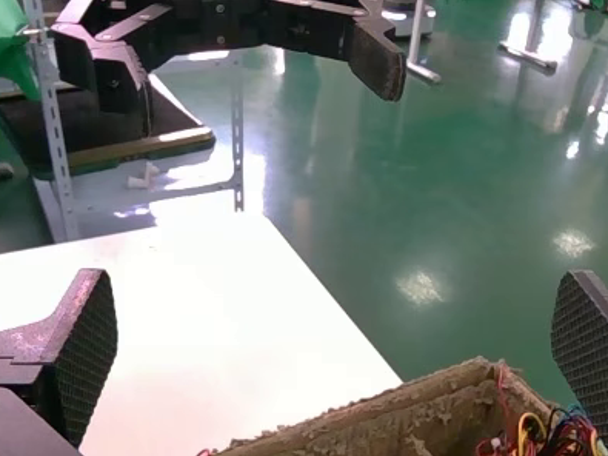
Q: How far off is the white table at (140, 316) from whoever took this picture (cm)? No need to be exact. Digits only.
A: 92
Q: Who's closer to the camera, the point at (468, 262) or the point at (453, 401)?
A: point at (453, 401)
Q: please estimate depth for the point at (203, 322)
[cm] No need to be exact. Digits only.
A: 91
